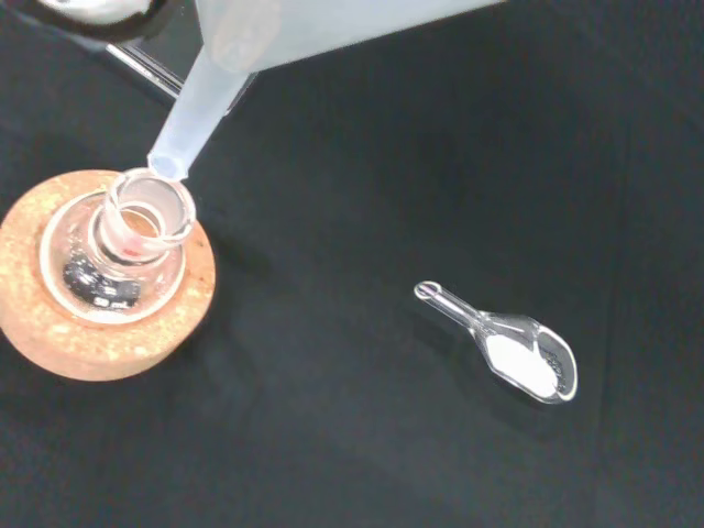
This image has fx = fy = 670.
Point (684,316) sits 47 centimetres from the camera.
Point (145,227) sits 22 centimetres from the camera.
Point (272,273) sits 32 centimetres from the camera.
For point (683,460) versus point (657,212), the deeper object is point (657,212).
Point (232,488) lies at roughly 27 centimetres from the camera.
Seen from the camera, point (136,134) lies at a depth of 31 centimetres.
